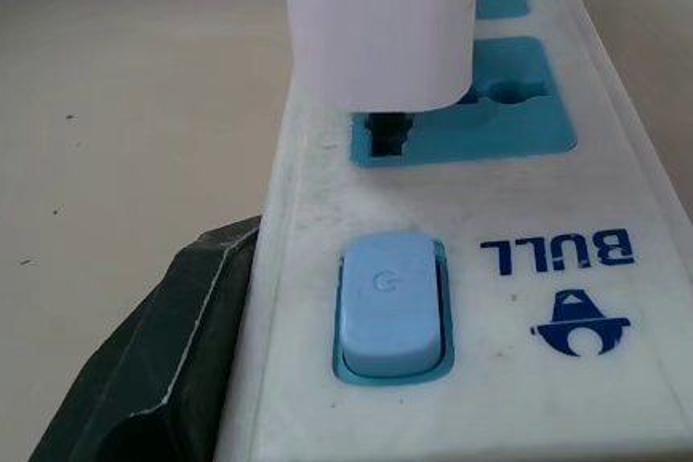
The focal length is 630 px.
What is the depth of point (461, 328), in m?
0.070
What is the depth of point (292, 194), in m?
0.086
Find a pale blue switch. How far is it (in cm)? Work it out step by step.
Position in the image: (388, 304)
Edge pixels: (340, 304), (439, 304)
Size in the image = 439 − 340 = 99 px
Actual size ≈ 1.1 cm
Distance from the camera = focal length × actual size / size in the image = 630 × 1.1 / 99 = 7.0 cm
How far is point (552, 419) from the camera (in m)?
0.062
